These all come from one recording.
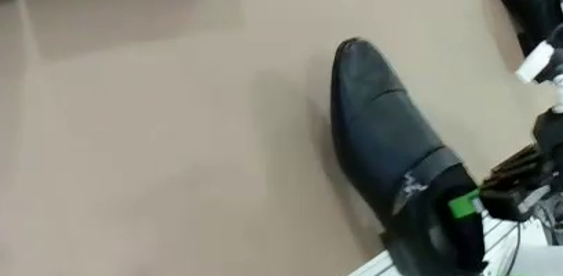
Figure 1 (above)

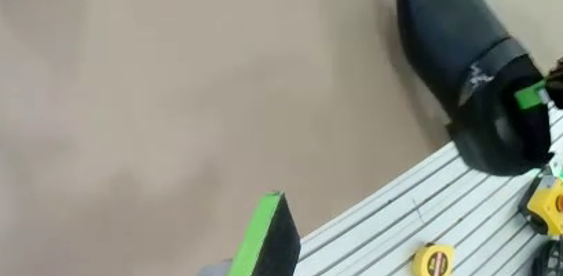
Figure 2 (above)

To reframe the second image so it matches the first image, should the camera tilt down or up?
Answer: Up
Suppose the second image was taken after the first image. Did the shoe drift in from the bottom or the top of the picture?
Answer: The bottom
